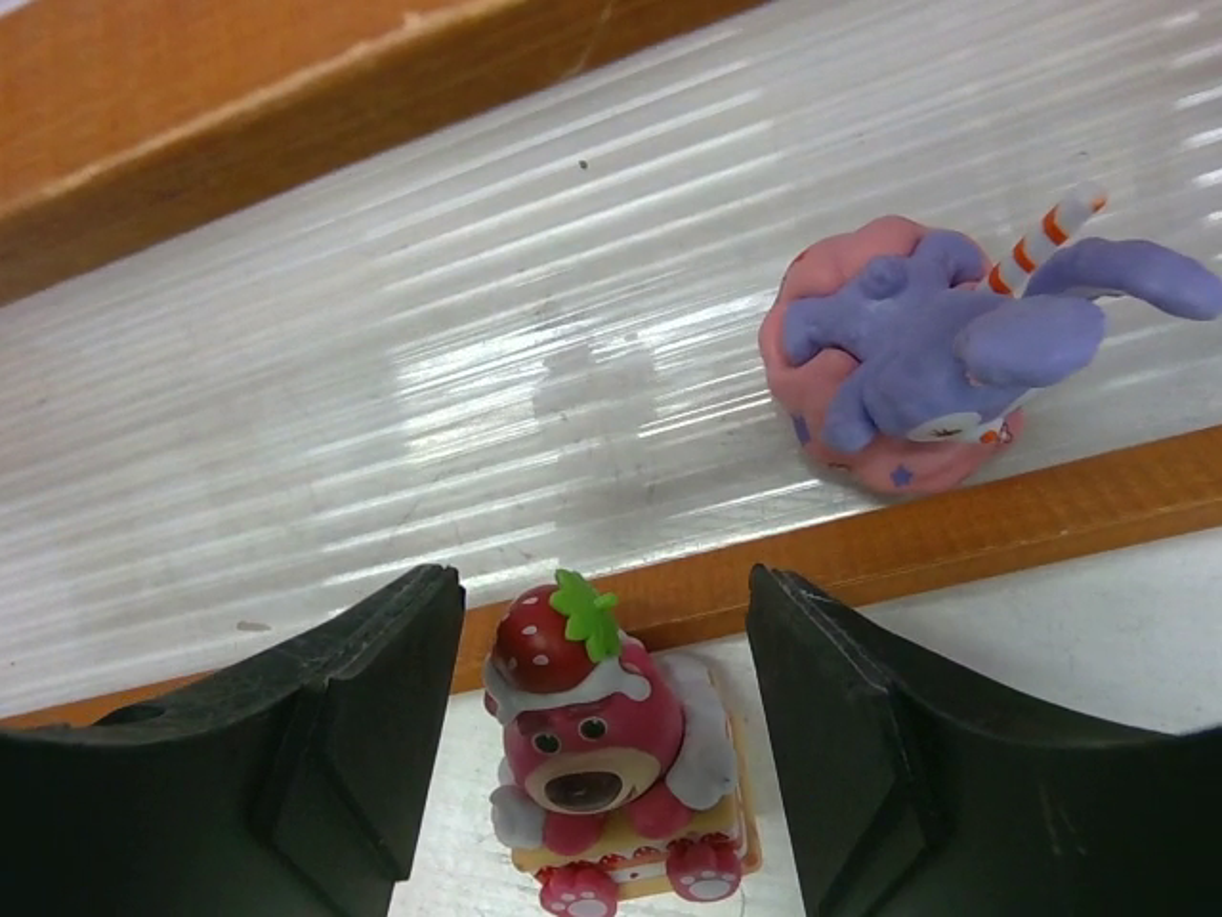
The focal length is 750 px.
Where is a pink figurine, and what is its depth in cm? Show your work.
Location: (617, 801)
Edges: (504, 756), (729, 722)
Size in the image = sqrt((729 - 504)^2 + (756 - 722)^2) = 228 px
Physical size ≈ 4.5 cm
Depth = focal length * physical size / size in the image = 750 * 4.5 / 228 = 14.8 cm
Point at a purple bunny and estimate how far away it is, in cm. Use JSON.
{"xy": [999, 358], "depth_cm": 10.0}
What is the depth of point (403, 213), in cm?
23.5
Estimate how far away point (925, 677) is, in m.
0.085
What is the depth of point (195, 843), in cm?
5.7
